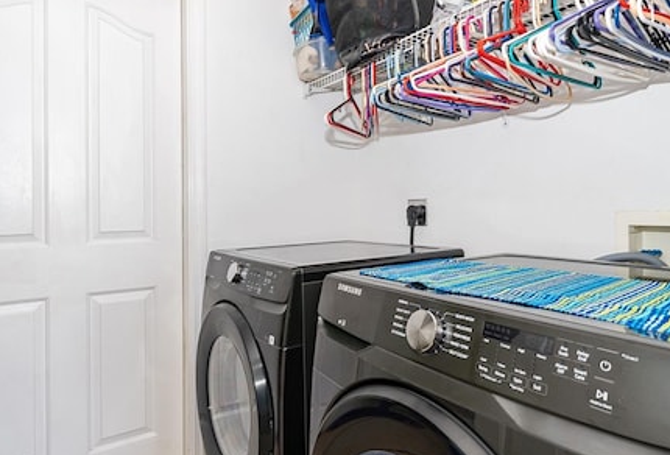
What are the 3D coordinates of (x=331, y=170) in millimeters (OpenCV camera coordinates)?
(-16, -271, 2242)

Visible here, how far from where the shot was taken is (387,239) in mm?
2131

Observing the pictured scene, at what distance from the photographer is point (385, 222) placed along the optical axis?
2139 millimetres

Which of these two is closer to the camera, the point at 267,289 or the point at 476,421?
the point at 476,421

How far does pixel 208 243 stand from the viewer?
1.93 m

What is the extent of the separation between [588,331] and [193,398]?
1.74 meters

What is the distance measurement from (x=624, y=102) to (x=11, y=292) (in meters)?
1.99

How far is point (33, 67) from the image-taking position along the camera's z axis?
1.68 metres

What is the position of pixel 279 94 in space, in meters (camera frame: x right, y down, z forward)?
(-0.24, -0.59, 2.10)

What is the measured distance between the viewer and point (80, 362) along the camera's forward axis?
70.7 inches

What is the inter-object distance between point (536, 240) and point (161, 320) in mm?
1427

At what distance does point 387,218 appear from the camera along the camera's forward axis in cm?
213

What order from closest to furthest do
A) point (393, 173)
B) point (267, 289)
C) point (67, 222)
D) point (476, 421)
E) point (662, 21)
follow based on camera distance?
point (476, 421) < point (662, 21) < point (267, 289) < point (67, 222) < point (393, 173)

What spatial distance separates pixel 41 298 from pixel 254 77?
115 centimetres

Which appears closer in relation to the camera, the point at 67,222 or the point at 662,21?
the point at 662,21

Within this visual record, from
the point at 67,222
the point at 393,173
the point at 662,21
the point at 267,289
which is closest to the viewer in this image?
the point at 662,21

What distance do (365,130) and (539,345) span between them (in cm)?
148

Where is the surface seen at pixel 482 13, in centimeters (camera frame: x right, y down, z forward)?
(41, -60, 129)

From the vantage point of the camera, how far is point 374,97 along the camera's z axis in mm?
1497

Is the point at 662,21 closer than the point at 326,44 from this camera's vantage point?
Yes

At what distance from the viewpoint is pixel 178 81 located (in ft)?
6.39

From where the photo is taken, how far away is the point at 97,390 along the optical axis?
1.83m

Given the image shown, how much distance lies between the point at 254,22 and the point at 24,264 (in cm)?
127
